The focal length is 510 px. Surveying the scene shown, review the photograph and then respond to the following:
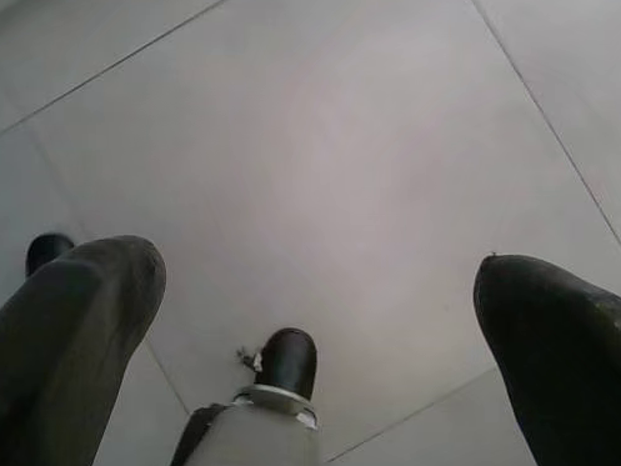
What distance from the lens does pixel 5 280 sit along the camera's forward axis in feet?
2.099

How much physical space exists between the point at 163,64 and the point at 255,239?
249 mm

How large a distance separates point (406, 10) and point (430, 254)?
297 mm

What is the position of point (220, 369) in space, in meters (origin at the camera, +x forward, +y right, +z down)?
(0.639, -0.114, 0.171)

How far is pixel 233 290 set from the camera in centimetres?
63.2

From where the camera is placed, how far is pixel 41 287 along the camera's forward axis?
0.224 feet

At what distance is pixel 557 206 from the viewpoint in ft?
2.067

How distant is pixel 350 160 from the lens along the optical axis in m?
0.622

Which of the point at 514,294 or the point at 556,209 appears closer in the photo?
the point at 514,294

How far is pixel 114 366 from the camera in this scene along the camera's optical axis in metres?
0.081

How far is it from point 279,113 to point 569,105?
350mm

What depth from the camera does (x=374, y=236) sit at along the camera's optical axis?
628mm

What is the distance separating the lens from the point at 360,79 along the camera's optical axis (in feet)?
2.026

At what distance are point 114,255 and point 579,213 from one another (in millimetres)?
655

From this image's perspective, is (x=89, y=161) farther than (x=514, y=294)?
Yes

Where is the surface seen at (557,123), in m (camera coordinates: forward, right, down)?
(0.623, 0.298, -0.133)

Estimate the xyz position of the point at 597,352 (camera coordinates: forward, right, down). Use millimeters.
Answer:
(69, 38, 16)

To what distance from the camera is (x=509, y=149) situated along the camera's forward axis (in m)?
0.625

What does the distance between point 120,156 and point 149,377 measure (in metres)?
0.281

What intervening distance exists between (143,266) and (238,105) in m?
0.558
